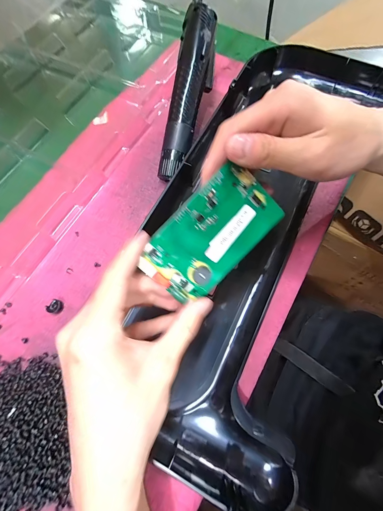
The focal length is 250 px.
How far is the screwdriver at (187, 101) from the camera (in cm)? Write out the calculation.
Edge pixels: (200, 0), (170, 179)
Physical size parallel to the image plane ≈ 21.5 cm
Size in pixels = √((200 - 170)² + (179 - 0)²) = 181 px
Depth = focal length × physical size / size in pixels = 250 × 21.5 / 181 = 29.7 cm
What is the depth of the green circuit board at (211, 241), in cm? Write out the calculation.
Edge pixels: (259, 182), (161, 284)
Physical size parallel to the image plane ≈ 10.6 cm
Size in pixels = √((259 - 161)² + (284 - 182)²) = 141 px
Depth = focal length × physical size / size in pixels = 250 × 10.6 / 141 = 18.8 cm
